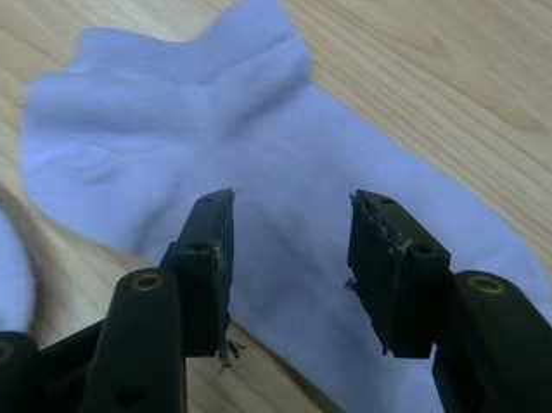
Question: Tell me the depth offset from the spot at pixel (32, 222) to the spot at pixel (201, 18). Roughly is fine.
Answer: By about 24 millimetres.

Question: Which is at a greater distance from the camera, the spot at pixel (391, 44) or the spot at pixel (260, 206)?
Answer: My answer is the spot at pixel (391, 44).

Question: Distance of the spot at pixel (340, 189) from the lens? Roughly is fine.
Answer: About 133 millimetres.

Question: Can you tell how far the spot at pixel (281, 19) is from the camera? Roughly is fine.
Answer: 140 millimetres, roughly.

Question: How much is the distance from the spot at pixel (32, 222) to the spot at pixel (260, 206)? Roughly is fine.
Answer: About 71 millimetres, straight-line.

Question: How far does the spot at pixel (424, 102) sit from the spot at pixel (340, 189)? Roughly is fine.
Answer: My estimate is 50 millimetres.

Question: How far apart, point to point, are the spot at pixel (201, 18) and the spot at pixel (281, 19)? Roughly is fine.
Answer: It comes to 29 millimetres.

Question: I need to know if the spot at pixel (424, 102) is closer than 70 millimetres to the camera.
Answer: No.

